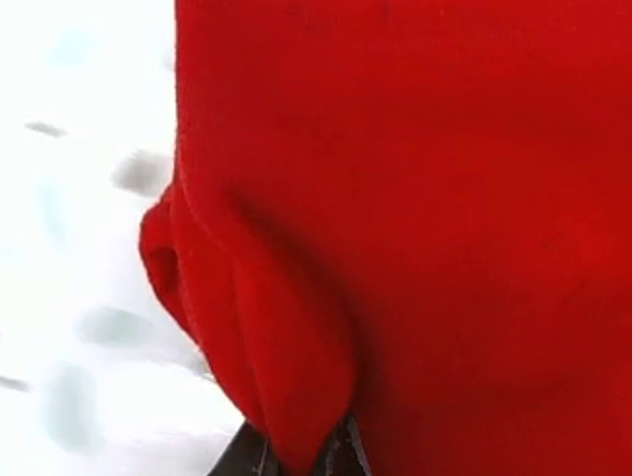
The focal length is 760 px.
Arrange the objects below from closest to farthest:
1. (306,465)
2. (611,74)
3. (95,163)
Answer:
1. (306,465)
2. (611,74)
3. (95,163)

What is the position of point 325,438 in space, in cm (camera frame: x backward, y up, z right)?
(-12.2, -3.3, 0.2)

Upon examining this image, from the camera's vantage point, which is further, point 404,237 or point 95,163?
point 95,163

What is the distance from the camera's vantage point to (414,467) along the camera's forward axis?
0.144m

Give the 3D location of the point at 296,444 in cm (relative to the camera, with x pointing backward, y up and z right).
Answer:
(-11.7, -3.3, -0.3)

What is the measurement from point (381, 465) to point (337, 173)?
0.186 feet

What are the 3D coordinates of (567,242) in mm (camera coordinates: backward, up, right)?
(-135, -1, 46)

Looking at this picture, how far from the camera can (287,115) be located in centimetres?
13.4

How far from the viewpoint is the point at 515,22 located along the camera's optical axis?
0.433 ft

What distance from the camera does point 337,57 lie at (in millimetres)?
134

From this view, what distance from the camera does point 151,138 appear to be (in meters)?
0.165

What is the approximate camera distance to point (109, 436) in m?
0.177

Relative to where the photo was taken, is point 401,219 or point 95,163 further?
point 95,163

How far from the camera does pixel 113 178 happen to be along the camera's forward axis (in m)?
0.168

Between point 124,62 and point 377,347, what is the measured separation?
0.081 meters

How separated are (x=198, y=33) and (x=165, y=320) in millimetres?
66

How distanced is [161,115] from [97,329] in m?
0.051

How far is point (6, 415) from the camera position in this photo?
7.14 inches

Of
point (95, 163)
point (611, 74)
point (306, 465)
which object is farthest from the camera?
point (95, 163)

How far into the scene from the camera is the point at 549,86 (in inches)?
5.22

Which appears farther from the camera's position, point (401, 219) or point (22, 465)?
point (22, 465)

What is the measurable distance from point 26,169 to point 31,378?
1.93 inches
